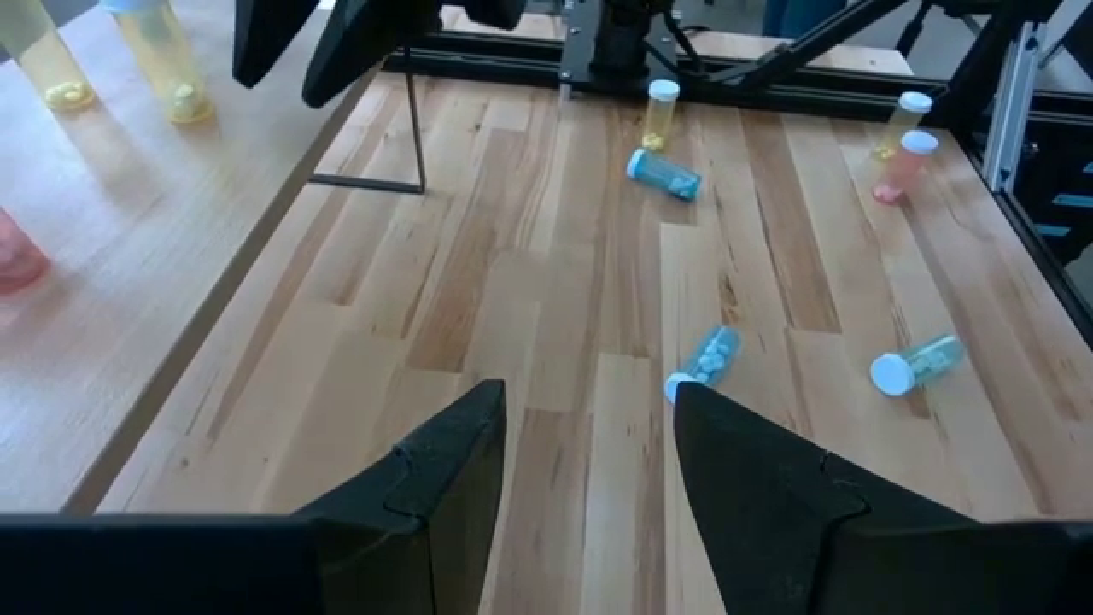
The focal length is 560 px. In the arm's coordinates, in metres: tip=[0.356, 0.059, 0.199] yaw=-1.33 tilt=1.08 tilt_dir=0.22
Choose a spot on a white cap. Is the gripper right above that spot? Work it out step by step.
White cap: at (894, 374)
Where the gripper would land: below the image
Gap right in the image ≈ 0.220 m
Gap up in the image ≈ 0.150 m
Image right, in the arm's axes = (cos(yaw), sin(yaw)) = (cos(-1.33), sin(-1.33)) = (0.238, -0.971)
Image up, in the arm's axes = (-sin(yaw), cos(yaw)) = (0.971, 0.238)
Move = gap right · image right + gap up · image up = 0.220 · (0.238, -0.971) + 0.150 · (0.971, 0.238) = (0.198, -0.178) m
Target = tip + move = (0.356, 0.059) + (0.198, -0.178) = (0.554, -0.119) m
Length of the move = √(0.198² + (-0.178)²) = 0.266 m
Lined up (within 0.02 m)? 0.266 ≥ 0.02, so no
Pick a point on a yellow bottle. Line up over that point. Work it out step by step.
Yellow bottle: at (31, 41)
Where the gripper would land: below the image
Gap right in the image ≈ -0.260 m
Gap up in the image ≈ 0.214 m
Image right, in the arm's axes = (cos(yaw), sin(yaw)) = (cos(-1.33), sin(-1.33)) = (0.238, -0.971)
Image up, in the arm's axes = (-sin(yaw), cos(yaw)) = (0.971, 0.238)
Move = gap right · image right + gap up · image up = -0.260 · (0.238, -0.971) + 0.214 · (0.971, 0.238) = (0.146, 0.303) m
Target = tip + move = (0.356, 0.059) + (0.146, 0.303) = (0.502, 0.362) m
Length of the move = √(0.146² + 0.303²) = 0.336 m
Lined up already (within 0.02 m)? 0.336 ≥ 0.02, so no
